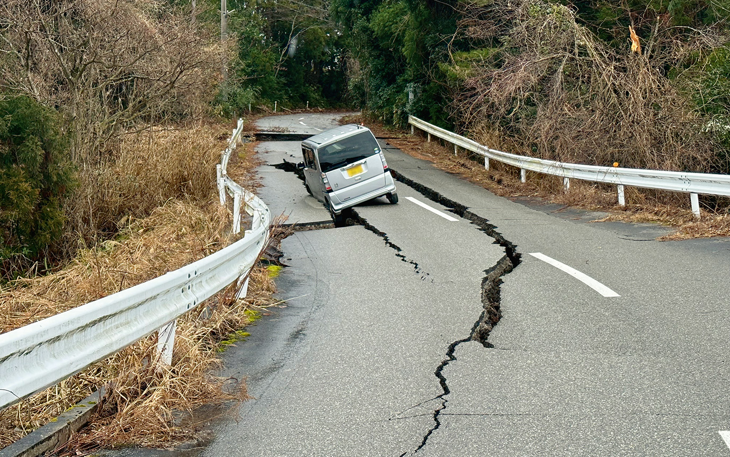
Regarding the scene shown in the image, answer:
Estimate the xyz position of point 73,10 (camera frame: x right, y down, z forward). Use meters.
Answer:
(-6.05, -4.53, 14.84)

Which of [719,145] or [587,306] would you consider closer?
[587,306]

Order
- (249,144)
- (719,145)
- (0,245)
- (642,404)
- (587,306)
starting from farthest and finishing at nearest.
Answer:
(249,144) → (719,145) → (0,245) → (587,306) → (642,404)

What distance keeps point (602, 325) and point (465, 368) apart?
1.55 m

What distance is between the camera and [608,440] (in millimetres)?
3834

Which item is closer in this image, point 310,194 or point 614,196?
point 614,196

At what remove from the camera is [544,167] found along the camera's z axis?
1580 centimetres

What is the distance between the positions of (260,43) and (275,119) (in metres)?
17.6

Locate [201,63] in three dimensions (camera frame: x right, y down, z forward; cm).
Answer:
(-344, -347, 1501)

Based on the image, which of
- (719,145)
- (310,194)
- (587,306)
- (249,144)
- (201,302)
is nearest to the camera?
(201,302)

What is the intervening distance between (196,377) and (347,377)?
3.41 ft

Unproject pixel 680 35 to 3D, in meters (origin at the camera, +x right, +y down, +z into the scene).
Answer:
(6.79, -4.15, 15.38)

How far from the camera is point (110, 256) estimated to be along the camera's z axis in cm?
980

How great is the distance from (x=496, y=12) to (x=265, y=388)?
57.5 ft

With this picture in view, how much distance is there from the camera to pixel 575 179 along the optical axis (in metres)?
15.1

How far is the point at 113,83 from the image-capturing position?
14.7m

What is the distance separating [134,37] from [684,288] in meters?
12.9

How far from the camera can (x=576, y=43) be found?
616 inches

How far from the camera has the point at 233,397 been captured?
15.6 feet

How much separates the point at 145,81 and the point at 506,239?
31.6 ft

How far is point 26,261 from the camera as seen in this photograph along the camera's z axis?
11.4 meters

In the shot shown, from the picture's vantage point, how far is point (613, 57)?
15.6 meters

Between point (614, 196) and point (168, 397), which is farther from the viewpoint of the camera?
point (614, 196)
